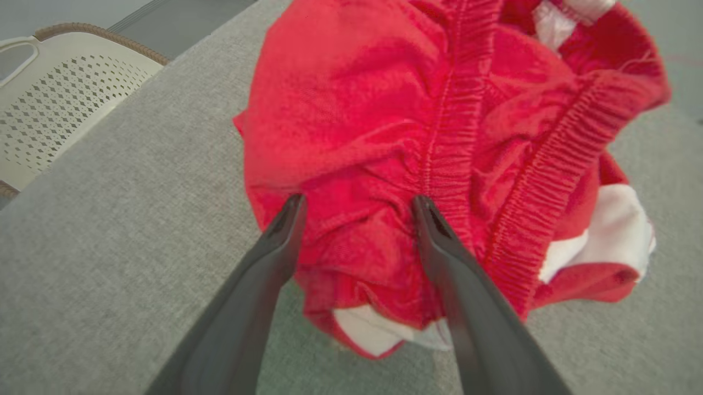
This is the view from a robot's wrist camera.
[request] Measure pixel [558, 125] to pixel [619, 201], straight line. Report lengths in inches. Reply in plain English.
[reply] Taking depth into account, pixel [558, 125] and pixel [619, 201] are 1.5 inches apart.
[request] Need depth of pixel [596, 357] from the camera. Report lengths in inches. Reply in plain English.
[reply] The picture puts pixel [596, 357] at a depth of 4.3 inches.
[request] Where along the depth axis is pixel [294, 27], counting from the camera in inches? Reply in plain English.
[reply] The picture puts pixel [294, 27] at a depth of 3.9 inches.
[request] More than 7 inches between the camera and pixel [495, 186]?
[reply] No.
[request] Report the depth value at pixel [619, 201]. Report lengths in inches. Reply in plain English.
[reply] From where the picture was taken, pixel [619, 201] is about 3.9 inches away.
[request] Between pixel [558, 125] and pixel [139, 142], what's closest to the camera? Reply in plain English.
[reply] Pixel [558, 125] and pixel [139, 142] differ in depth, and the closer of them is pixel [558, 125].
